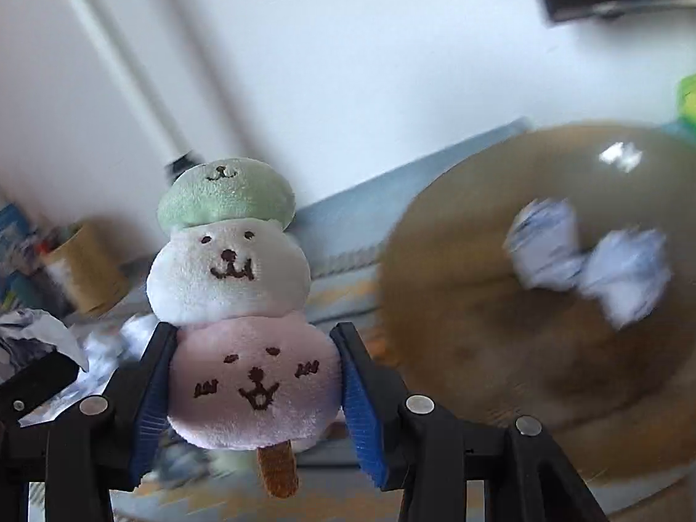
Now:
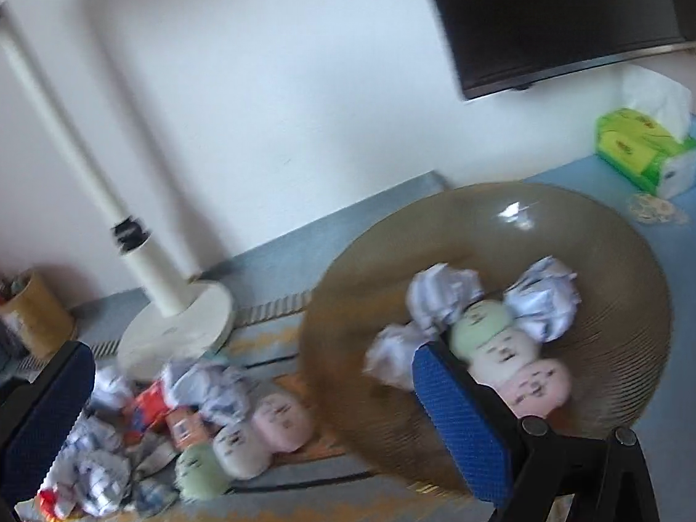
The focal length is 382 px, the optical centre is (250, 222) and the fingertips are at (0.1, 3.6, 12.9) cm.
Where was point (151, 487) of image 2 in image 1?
[179, 455]
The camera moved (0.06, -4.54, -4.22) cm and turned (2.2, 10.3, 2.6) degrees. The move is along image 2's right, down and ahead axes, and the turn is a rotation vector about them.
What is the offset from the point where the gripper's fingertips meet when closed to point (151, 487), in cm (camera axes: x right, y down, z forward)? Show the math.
Match in image 1: (179, 455)
Lens distortion: too large to triangulate
Depth by eye ~ 25.8 cm
Right of the camera ~ -8.4 cm
Down from the camera ~ 22.5 cm
Offset = (right, down, depth) - fingertips = (-8.4, 22.5, 25.8) - (0.1, 3.6, 12.9) = (-8.5, 18.9, 12.9) cm
Is that point where the fingertips would close? no
